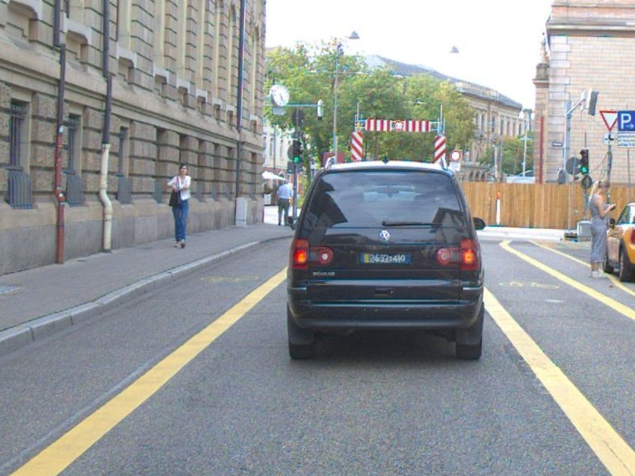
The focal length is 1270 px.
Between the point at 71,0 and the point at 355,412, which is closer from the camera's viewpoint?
the point at 355,412

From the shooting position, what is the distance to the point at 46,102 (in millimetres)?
21111

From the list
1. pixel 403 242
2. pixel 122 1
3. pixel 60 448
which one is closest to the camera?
pixel 60 448

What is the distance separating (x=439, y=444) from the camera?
7.54m

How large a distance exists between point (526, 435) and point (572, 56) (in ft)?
188

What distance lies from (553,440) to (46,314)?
8.12 metres

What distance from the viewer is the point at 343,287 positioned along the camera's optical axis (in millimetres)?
10575

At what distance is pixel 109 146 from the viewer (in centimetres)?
2551

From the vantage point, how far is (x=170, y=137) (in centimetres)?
3282

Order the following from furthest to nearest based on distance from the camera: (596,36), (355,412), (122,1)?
(596,36), (122,1), (355,412)

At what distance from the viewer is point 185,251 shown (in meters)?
28.0

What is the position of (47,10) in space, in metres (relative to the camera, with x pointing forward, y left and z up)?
(21.35, 4.47, 3.62)

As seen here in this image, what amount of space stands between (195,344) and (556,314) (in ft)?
17.2

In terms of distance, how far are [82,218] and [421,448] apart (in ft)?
55.3

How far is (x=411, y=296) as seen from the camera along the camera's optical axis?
10535 mm

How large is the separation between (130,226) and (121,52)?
11.8ft

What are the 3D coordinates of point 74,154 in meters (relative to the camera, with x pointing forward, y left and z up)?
(24.19, 4.53, 1.52)

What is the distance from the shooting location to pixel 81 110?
78.8ft

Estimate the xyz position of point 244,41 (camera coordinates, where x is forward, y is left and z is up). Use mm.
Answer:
(46793, 2693, 6889)

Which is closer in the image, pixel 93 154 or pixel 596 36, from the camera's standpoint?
pixel 93 154

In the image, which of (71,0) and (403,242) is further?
(71,0)

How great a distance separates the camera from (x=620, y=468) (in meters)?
6.99

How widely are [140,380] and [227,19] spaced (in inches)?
1341
